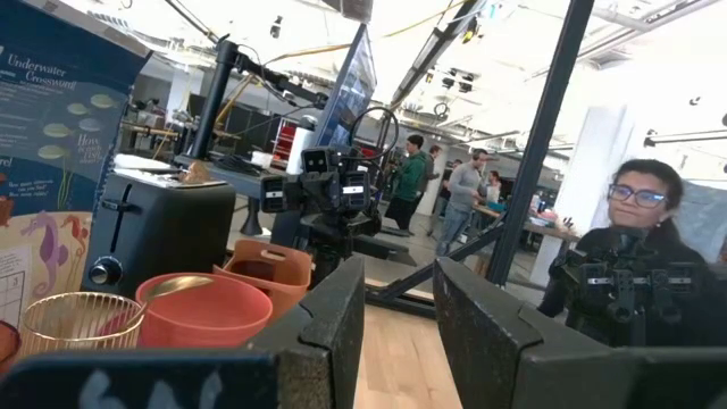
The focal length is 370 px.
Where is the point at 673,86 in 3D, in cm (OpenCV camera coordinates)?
(310.9, -122.8, 369.8)

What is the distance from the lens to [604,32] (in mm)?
3552

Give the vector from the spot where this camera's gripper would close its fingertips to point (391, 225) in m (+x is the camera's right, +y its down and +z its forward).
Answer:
(0.083, 0.047, 1.290)

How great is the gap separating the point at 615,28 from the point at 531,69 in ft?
4.809

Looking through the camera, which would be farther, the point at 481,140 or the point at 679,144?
the point at 481,140

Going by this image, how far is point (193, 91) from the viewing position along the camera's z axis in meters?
4.928

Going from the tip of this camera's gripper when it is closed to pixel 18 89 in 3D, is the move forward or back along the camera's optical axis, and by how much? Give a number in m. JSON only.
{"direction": "forward", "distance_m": 0.168}

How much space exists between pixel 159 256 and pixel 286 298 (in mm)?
182

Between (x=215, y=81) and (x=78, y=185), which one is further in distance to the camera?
(x=215, y=81)

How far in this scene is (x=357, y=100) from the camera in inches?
49.89

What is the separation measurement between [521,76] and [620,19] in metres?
1.776

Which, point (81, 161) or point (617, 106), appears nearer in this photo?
point (81, 161)

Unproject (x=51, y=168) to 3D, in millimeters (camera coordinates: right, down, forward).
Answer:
(-285, -35, 330)

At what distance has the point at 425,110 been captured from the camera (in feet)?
17.391

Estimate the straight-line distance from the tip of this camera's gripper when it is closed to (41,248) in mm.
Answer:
388

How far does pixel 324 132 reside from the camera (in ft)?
3.480

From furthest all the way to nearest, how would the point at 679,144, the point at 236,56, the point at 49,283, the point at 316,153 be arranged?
the point at 679,144, the point at 236,56, the point at 316,153, the point at 49,283

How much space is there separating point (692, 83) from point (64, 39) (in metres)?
4.896

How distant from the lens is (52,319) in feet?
1.138

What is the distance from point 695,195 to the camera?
3.096m

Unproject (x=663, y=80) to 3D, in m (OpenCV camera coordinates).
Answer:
(3.065, -1.318, 3.757)

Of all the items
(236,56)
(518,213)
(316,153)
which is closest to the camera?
(316,153)

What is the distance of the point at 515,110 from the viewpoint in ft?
16.869

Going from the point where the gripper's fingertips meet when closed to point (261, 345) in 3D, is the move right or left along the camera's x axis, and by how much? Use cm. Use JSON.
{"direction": "left", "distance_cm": 2.7}

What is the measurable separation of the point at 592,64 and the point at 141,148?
17.441 feet

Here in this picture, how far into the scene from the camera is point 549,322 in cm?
6.7

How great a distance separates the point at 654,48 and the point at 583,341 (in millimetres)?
4779
